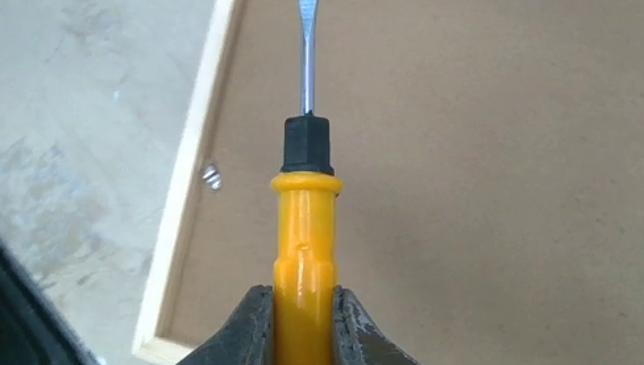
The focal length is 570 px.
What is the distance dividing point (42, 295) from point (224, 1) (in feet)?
0.783

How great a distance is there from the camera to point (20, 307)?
15.80 inches

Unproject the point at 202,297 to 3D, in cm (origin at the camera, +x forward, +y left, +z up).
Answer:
(33.6, 7.1, -6.8)

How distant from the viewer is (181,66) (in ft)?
1.269

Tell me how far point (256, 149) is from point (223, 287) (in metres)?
0.083

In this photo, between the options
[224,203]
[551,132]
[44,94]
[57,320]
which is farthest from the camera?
[44,94]

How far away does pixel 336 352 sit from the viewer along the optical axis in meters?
0.106

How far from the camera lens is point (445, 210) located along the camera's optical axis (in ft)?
0.894

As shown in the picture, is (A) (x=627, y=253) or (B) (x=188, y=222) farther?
(B) (x=188, y=222)

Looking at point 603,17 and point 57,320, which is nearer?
point 603,17

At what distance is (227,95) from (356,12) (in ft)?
0.307

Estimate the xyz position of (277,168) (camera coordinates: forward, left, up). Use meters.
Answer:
(0.328, 0.026, 0.008)

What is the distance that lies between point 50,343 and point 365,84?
273mm

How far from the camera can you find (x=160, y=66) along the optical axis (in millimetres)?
396

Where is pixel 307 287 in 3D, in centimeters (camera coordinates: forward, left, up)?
(13.8, 0.4, -2.6)

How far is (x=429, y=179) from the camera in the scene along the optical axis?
0.280 meters

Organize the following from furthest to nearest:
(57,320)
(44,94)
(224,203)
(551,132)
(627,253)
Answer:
(44,94) → (57,320) → (224,203) → (551,132) → (627,253)

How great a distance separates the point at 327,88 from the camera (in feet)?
1.053

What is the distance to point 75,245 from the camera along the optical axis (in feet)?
1.288

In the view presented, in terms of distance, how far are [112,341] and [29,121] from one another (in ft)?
0.647

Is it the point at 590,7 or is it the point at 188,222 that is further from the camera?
the point at 188,222

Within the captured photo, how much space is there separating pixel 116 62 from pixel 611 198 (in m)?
0.337

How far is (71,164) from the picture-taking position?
414 mm
